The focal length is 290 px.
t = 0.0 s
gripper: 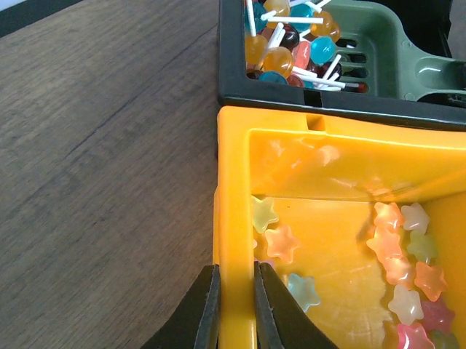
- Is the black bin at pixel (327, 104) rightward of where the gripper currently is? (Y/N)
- Y
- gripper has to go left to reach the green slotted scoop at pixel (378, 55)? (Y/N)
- N
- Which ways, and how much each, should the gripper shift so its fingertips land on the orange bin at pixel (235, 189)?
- 0.1 cm to the left, 3.0 cm up, 0.9 cm forward
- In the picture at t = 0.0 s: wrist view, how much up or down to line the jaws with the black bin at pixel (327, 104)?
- 5.1 cm up
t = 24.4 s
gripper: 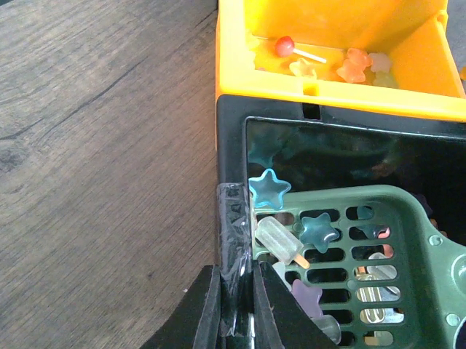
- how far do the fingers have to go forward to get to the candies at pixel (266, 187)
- about 5.0 cm
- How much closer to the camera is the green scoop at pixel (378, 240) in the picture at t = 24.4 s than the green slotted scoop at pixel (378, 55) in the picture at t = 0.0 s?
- 3.5 cm
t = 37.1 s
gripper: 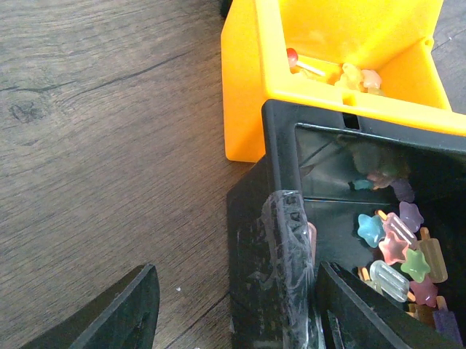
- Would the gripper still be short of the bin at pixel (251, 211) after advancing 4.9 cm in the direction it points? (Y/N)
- N
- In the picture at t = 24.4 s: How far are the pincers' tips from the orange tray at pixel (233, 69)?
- about 7.5 cm
